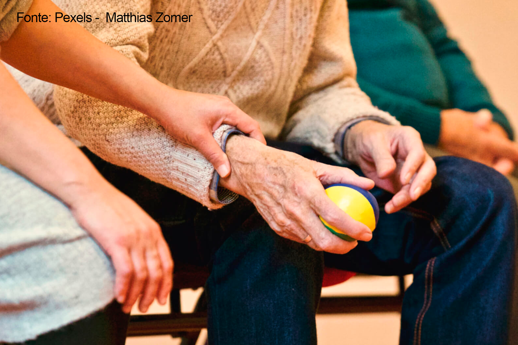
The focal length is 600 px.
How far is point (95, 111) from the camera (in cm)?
71.3
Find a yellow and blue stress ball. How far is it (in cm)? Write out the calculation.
Position in the image: (353, 206)
Opposite edges: (327, 186), (375, 224)
Apparent size = √((375 − 327)² + (224 − 186)²) = 61 px
Real size ≈ 6.8 cm
Depth = focal length × real size ÷ apparent size = 600 × 6.8 ÷ 61 = 66.9 cm
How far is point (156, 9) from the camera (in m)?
0.77
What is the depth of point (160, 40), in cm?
78.8
